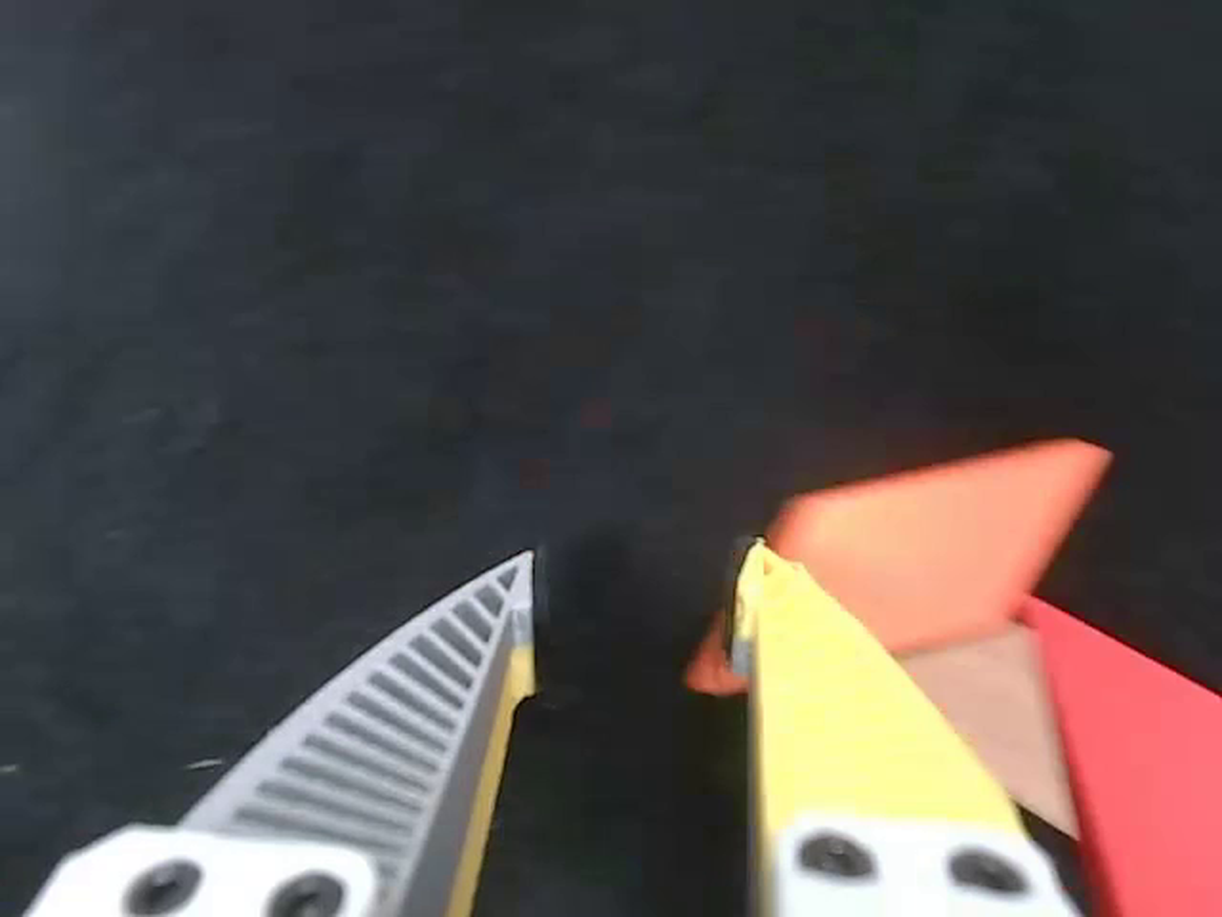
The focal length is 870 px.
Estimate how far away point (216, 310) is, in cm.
12.9
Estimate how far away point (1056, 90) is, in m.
0.145
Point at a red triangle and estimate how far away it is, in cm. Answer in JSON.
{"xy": [1138, 726], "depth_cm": 13.9}
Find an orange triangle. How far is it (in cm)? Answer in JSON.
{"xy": [930, 553], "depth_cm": 13.3}
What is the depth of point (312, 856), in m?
0.072
